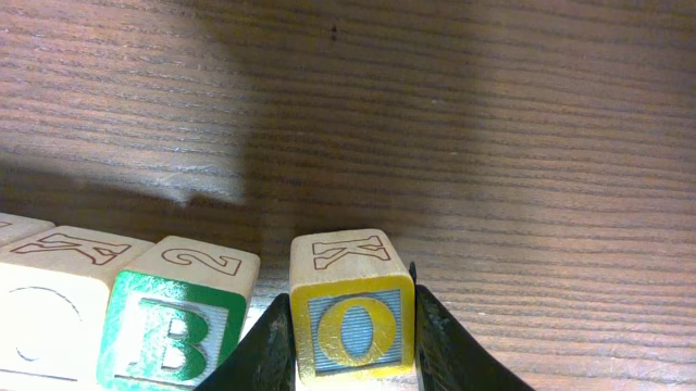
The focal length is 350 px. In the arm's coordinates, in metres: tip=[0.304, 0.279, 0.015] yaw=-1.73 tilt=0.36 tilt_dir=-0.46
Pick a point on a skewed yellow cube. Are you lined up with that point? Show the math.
Skewed yellow cube: pixel (351, 282)
Going straight down, the gripper lands at: (343, 323)
Gap right in the image: about 0.001 m
Gap up in the image: about 0.013 m
Image right, in the arm's axes = (cos(yaw), sin(yaw)) = (cos(-1.73), sin(-1.73)) = (-0.159, -0.987)
Image up, in the arm's axes = (-sin(yaw), cos(yaw)) = (0.987, -0.159)
Move = gap right * image right + gap up * image up = 0.001 * (-0.159, -0.987) + 0.013 * (0.987, -0.159) = (0.013, -0.003) m
Target = tip + move = (0.304, 0.279) + (0.013, -0.003) = (0.317, 0.276) m
Distance to move = sqrt(0.013^2 + (-0.003)^2) = 0.013 m
Lined up (within 0.02 m)? 0.013 < 0.02, so yes
